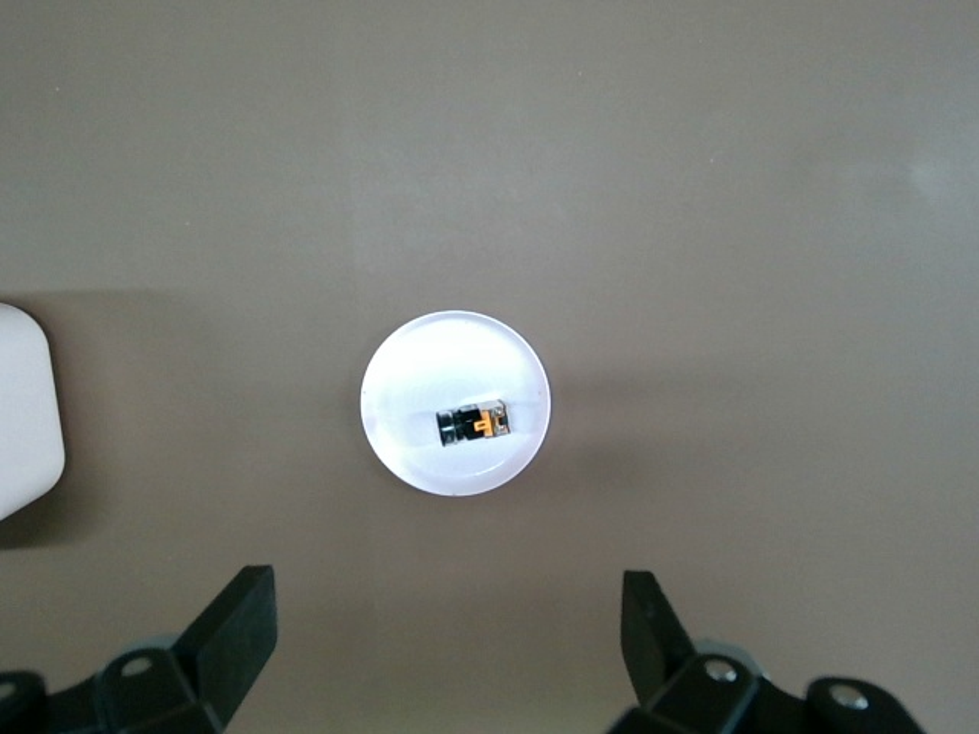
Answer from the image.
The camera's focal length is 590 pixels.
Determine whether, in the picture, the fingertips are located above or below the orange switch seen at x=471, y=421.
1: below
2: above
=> 1
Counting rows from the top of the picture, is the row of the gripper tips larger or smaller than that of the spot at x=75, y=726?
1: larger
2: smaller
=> 2
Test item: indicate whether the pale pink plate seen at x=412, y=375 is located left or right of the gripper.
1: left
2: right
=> 1
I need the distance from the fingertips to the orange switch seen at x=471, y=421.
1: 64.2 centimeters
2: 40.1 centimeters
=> 2
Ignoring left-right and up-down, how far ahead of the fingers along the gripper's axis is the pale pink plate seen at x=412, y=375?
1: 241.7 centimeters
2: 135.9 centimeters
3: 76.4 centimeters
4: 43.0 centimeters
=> 4
